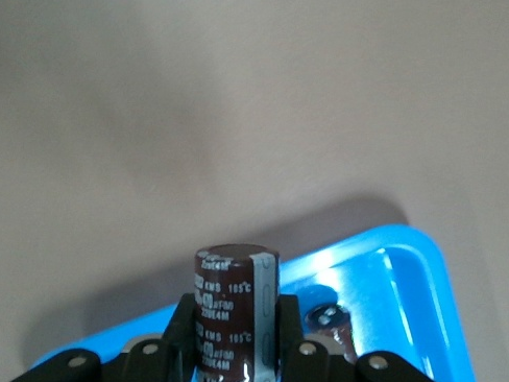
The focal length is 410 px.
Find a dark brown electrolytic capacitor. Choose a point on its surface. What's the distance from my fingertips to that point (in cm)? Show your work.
Where the fingertips would meet: at (238, 332), depth ≈ 16.4 cm
Dark brown electrolytic capacitor: at (237, 321), depth ≈ 13.2 cm
Ahead = object depth − fingertip depth = 13.2 − 16.4 = -3.2 cm
Right of the fingertips ≈ 0.2 cm
Down from the fingertips ≈ -1.6 cm
Straight-line distance = √(ahead² + right² + down²) = √((-3.2)² + 0.2² + (-1.6)²) = 3.6 cm
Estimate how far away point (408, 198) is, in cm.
26.5
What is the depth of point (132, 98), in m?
0.231
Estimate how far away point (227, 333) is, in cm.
13.2
